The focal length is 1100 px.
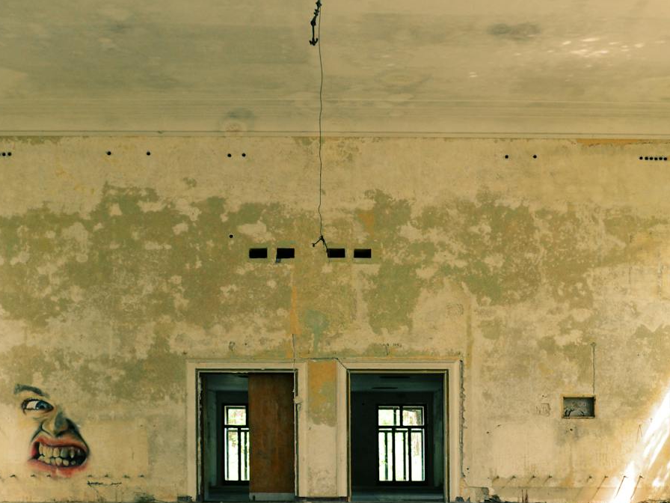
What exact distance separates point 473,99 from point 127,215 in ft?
14.9

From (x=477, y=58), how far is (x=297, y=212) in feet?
10.4

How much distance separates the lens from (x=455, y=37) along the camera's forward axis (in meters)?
11.6

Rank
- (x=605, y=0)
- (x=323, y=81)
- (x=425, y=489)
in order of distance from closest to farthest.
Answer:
1. (x=605, y=0)
2. (x=323, y=81)
3. (x=425, y=489)

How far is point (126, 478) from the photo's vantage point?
529 inches

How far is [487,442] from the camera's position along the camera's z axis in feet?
44.8

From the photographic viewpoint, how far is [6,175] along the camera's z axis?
45.7 ft

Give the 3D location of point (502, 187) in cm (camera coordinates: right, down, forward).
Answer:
(212, -81, 1414)

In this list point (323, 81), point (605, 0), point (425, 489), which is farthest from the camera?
point (425, 489)

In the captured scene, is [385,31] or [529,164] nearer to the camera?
[385,31]

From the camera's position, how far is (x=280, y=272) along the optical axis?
13.9 m

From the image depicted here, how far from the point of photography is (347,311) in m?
13.9

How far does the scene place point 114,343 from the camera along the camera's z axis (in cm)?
1365

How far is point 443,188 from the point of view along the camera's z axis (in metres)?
14.1

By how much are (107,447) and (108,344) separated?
4.17 feet

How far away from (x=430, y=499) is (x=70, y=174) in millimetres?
6570

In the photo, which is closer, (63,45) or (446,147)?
(63,45)

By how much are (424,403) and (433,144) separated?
11.2 meters

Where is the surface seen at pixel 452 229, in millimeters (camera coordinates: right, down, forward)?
(1489, -274, 14039)

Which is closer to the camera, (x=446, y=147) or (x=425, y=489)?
(x=446, y=147)

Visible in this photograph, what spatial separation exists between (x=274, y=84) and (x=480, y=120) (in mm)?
2756

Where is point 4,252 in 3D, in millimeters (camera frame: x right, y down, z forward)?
(-4166, 15, 13751)

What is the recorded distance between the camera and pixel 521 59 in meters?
12.3
